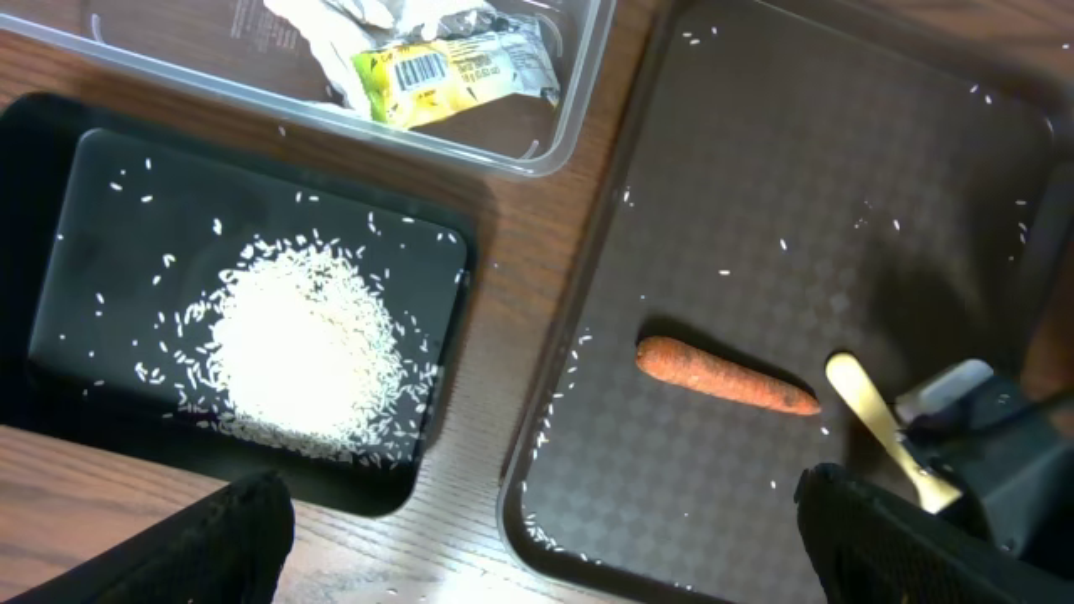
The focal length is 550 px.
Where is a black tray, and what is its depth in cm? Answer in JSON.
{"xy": [91, 237], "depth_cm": 33.6}
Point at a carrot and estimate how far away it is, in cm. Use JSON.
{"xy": [673, 361], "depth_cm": 33.4}
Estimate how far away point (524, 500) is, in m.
0.361
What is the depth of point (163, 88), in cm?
33.6
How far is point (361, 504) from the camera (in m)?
0.328
